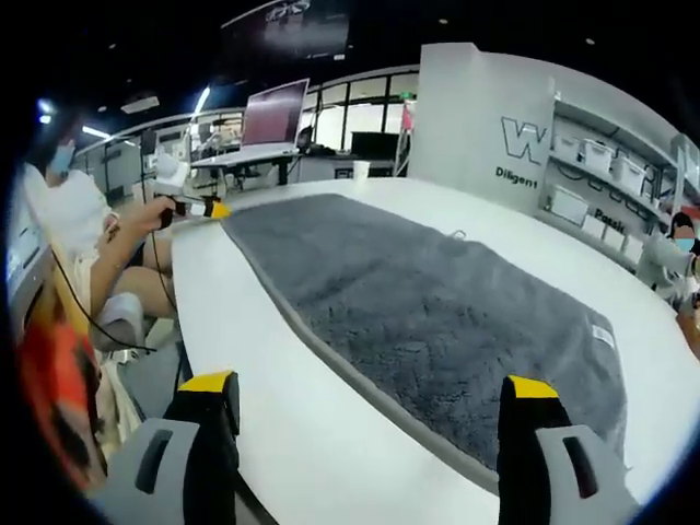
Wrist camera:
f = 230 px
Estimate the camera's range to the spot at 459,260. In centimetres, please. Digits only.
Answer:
32.6
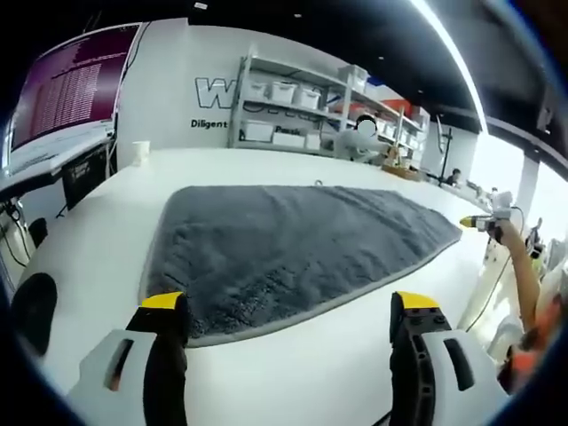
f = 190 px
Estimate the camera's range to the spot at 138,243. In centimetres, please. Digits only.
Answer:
17.4
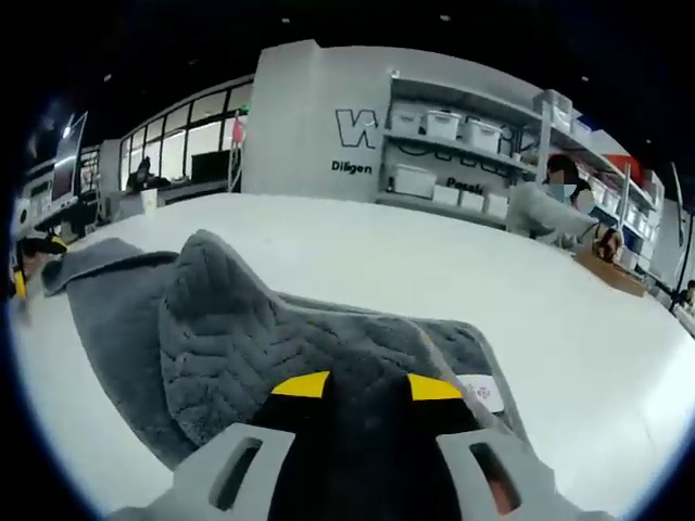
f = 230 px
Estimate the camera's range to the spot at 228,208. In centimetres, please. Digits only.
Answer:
60.2
